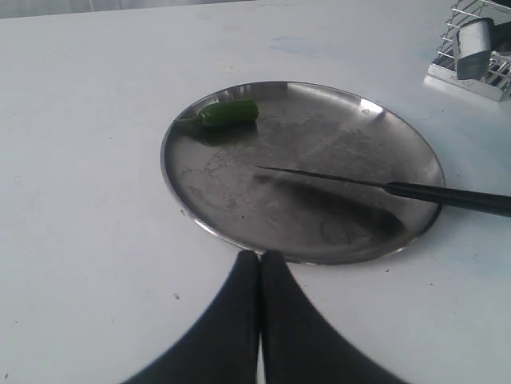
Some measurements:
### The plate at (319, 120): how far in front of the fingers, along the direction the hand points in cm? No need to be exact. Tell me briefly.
Approx. 32 centimetres.

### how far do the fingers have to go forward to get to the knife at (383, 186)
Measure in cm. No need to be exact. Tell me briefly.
21 centimetres ahead.

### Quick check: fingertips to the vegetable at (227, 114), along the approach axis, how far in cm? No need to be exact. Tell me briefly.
Roughly 29 centimetres ahead of the tips.

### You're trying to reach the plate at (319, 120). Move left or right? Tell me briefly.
I'm going with right.

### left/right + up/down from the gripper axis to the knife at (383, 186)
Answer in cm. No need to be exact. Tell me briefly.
Shift 11 centimetres to the right and 6 centimetres down.

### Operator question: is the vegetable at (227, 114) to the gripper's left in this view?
yes

